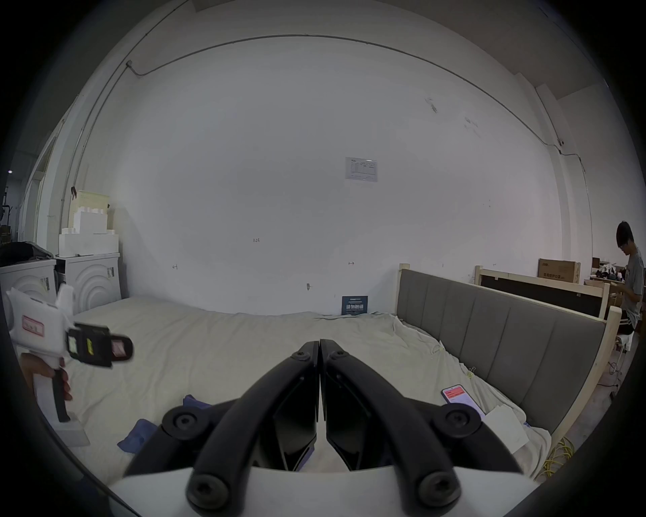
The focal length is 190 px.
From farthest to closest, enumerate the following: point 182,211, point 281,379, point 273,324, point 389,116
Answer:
1. point 389,116
2. point 182,211
3. point 273,324
4. point 281,379

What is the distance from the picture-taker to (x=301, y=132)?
3.702 ft

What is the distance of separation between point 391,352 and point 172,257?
147.8 cm

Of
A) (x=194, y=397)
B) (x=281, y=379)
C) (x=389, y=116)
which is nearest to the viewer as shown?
(x=281, y=379)

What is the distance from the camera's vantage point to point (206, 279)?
1.14 meters

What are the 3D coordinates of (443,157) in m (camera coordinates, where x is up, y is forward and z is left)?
(0.836, 1.229, -0.986)

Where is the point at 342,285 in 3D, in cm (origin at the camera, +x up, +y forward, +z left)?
(-17.3, 121.8, -12.4)

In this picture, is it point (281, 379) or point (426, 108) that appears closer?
point (281, 379)

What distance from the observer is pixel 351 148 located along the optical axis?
116.7 centimetres

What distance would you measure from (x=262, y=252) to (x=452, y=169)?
161.0cm

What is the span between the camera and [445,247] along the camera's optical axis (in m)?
1.27

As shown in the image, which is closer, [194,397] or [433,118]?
[194,397]

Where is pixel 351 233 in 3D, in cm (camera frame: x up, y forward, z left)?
(16.2, 120.4, -18.1)

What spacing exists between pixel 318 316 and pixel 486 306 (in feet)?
2.92

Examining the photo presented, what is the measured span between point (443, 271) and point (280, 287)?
1.21 meters

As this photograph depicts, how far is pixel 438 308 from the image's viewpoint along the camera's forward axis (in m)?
0.72

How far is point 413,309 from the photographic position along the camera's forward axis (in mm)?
928

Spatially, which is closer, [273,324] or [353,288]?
[273,324]

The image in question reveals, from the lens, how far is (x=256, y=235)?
1.15m

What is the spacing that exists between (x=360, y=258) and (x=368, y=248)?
83 mm

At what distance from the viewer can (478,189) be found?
1.27 m

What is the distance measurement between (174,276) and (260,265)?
691 mm

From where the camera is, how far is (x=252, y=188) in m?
1.13
